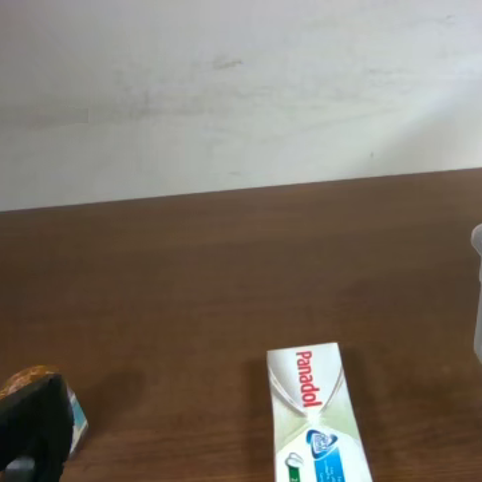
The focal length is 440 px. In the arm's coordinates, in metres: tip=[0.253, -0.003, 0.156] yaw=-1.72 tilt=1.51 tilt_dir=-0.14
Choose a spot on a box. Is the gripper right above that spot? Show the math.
Box: at (317, 439)
Where the gripper would land: below the picture
Error right in the picture ≈ 0.008 m
Error up in the picture ≈ 0.087 m
Picture right, in the arm's axes = (cos(yaw), sin(yaw)) = (cos(-1.72), sin(-1.72)) = (-0.149, -0.989)
Picture up, in the arm's axes = (-sin(yaw), cos(yaw)) = (0.989, -0.149)
Move = error right × picture right + error up × picture up = 0.008 × (-0.149, -0.989) + 0.087 × (0.989, -0.149) = (0.085, -0.021) m
New position = tip + move = (0.253, -0.003) + (0.085, -0.021) = (0.338, -0.024) m
Distance to move = √(0.085² + (-0.021)²) = 0.088 m
Lined up (within 0.02 m)? 0.088 ≥ 0.02, so no
